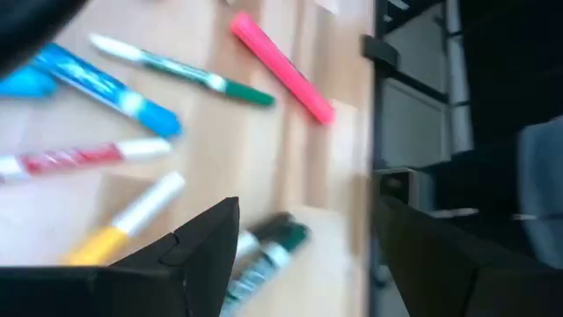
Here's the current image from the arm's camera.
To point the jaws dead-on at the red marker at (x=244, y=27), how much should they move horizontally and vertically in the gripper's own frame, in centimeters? 4.3 centimeters to the left, 7.9 centimeters up
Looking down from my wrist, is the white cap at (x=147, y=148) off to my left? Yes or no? yes
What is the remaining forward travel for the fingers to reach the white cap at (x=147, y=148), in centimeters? roughly 8.7 centimeters
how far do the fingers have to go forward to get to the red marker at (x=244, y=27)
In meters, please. roughly 0.164 meters
